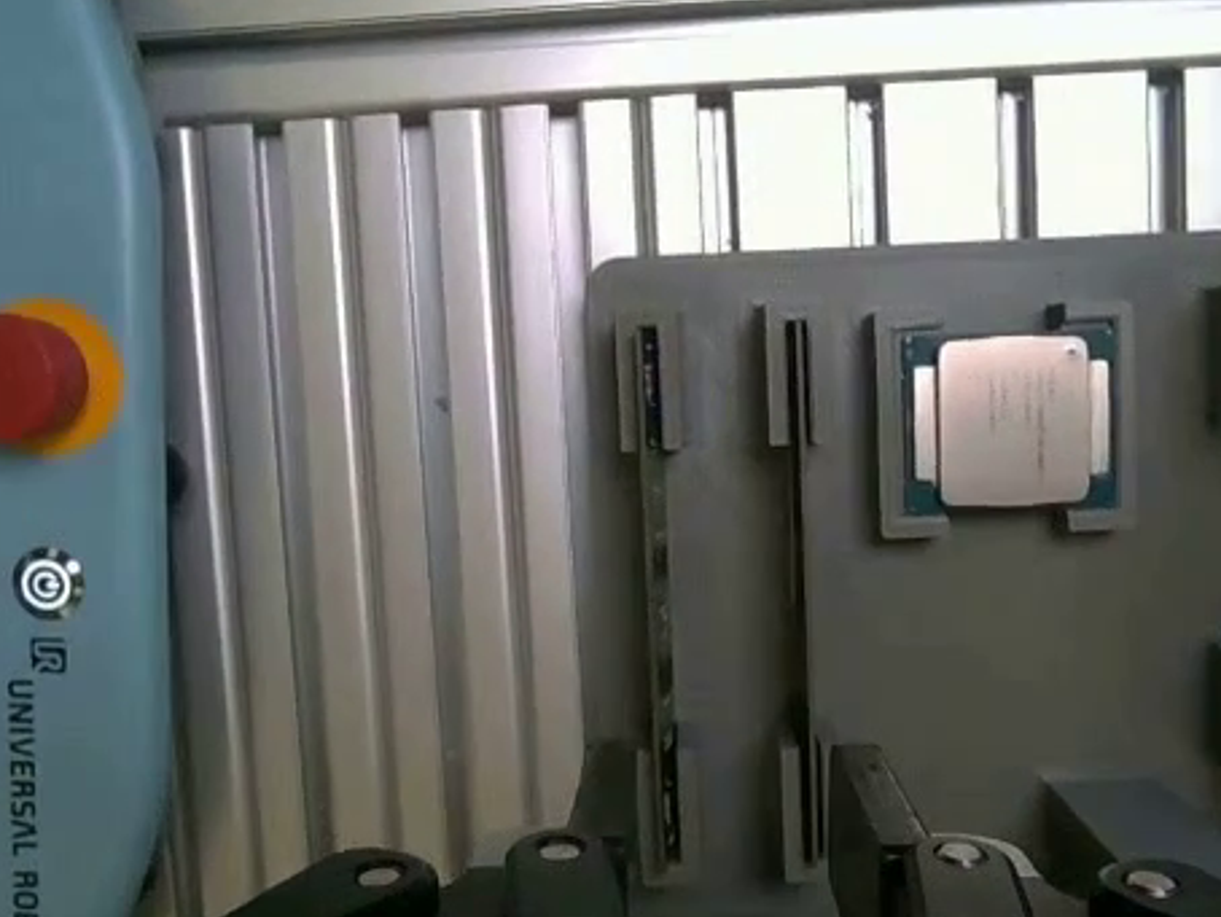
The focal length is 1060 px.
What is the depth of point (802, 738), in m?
0.276
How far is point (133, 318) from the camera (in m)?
0.252
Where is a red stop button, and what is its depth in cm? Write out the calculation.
Pixel: (9, 372)
Edge pixels: (10, 315), (10, 442)
Size in the image = 442 - 315 = 127 px
Real size ~ 2.8 cm
Distance = focal length * real size / size in the image = 1060 * 2.8 / 127 = 23.4 cm
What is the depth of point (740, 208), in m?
0.285
